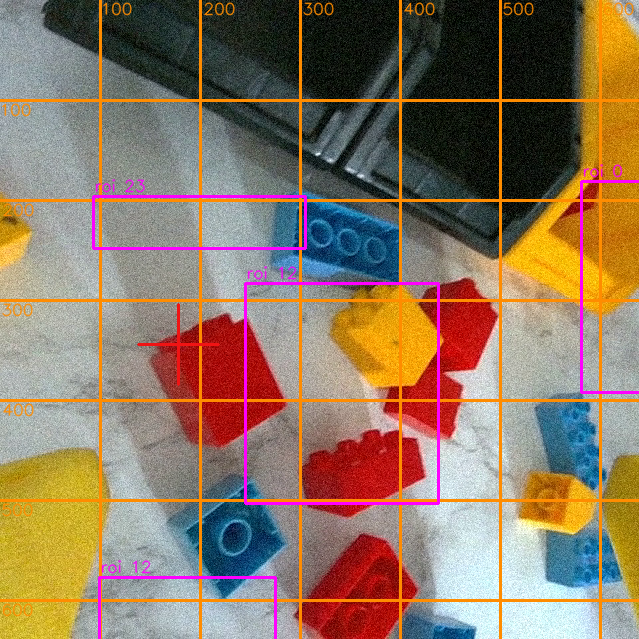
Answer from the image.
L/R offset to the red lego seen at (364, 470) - 0.4 centimeters right.
